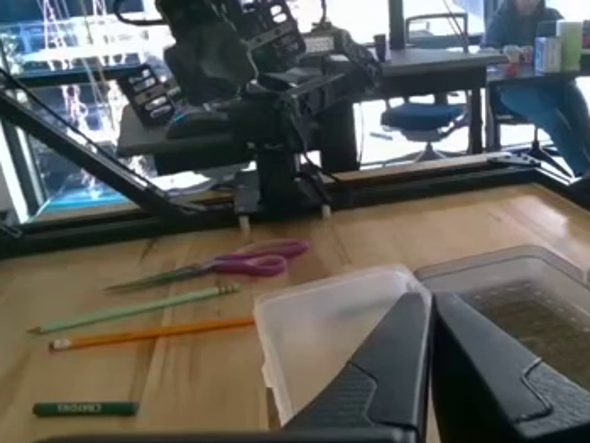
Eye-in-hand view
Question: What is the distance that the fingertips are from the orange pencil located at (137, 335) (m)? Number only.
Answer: 0.426

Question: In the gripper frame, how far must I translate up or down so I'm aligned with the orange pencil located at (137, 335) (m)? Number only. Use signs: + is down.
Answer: 0.203

